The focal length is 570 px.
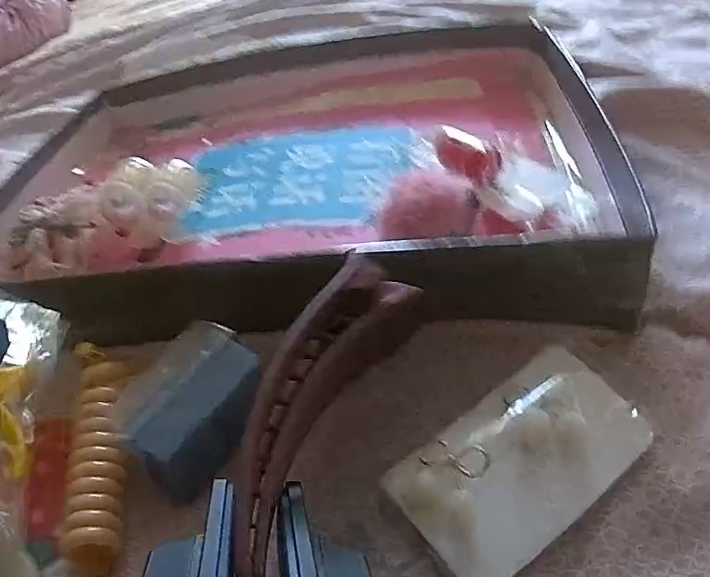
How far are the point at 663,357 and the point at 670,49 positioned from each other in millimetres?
307

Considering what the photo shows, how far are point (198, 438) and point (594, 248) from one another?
121 mm

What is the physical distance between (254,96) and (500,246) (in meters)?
0.260

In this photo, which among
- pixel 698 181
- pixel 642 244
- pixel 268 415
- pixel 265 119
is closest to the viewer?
pixel 268 415

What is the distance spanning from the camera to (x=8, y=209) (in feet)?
0.911

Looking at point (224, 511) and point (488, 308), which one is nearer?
point (224, 511)

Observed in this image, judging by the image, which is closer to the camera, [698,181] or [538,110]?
[698,181]

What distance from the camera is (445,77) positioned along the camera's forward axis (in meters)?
0.337

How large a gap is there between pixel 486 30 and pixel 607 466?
0.918 ft

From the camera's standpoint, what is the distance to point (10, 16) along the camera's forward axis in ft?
3.207

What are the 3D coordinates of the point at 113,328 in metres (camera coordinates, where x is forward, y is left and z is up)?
(0.196, 0.088, -0.013)

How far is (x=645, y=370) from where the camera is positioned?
0.502ft

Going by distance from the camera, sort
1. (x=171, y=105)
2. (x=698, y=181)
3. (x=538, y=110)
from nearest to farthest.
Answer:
(x=698, y=181)
(x=538, y=110)
(x=171, y=105)

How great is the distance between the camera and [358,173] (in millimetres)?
266

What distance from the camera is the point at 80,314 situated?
19.4cm

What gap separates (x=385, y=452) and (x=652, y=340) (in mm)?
91

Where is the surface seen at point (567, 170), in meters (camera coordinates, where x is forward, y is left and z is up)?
(0.247, -0.099, 0.055)

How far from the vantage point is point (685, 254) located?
0.614ft

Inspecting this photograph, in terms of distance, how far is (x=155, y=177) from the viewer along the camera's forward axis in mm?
248

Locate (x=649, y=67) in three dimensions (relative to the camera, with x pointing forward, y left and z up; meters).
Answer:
(0.319, -0.196, 0.147)

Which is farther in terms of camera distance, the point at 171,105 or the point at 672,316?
the point at 171,105

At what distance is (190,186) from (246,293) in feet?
0.306

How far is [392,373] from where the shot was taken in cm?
16.7
